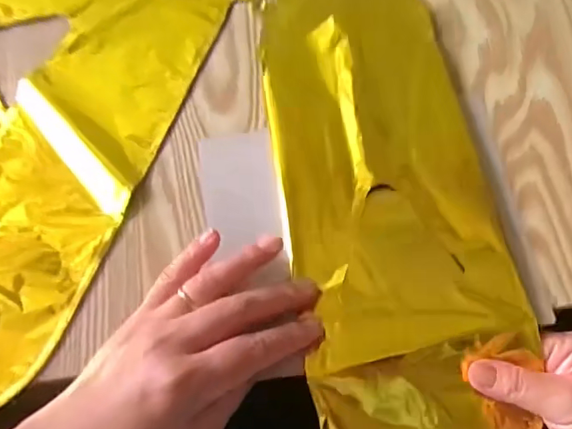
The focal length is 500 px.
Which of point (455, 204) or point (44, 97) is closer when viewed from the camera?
point (455, 204)

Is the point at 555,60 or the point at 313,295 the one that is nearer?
the point at 313,295

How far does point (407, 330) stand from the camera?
27.6cm

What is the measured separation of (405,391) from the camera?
0.271 meters

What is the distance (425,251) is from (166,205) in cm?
16.5

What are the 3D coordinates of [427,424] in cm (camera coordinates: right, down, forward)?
(8.2, 12.2, 27.3)

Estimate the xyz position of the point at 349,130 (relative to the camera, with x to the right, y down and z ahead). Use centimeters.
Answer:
(4.3, -5.3, 33.4)

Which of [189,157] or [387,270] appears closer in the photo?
[387,270]

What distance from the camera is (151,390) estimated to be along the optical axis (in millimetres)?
236

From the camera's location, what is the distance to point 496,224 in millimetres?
293

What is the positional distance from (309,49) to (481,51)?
0.121 meters

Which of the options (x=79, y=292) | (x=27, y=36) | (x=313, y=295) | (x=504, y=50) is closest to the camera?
(x=313, y=295)

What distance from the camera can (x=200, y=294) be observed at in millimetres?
273

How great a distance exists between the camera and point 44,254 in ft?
1.106

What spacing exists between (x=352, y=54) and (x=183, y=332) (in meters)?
0.217

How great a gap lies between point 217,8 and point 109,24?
0.080 meters

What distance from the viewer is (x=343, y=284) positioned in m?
0.296

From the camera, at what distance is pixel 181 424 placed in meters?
0.252

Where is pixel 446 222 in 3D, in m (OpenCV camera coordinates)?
(0.098, 0.005, 0.297)

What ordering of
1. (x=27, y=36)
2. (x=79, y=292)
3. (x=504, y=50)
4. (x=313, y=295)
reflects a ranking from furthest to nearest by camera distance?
(x=27, y=36)
(x=504, y=50)
(x=79, y=292)
(x=313, y=295)

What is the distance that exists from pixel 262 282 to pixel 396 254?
8.2cm

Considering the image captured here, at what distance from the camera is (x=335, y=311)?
0.289 meters

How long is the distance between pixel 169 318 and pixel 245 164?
11.7 centimetres
